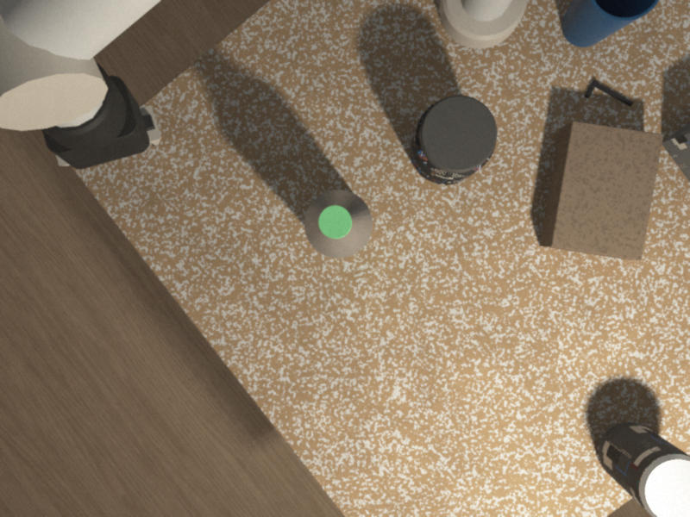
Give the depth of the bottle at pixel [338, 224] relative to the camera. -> The camera is 494 mm from the bottle at pixel [338, 224].
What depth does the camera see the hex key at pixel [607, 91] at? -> Approximately 650 mm.
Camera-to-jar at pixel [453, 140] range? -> Depth: 562 mm.
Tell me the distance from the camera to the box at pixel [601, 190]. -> About 615 mm from the camera.
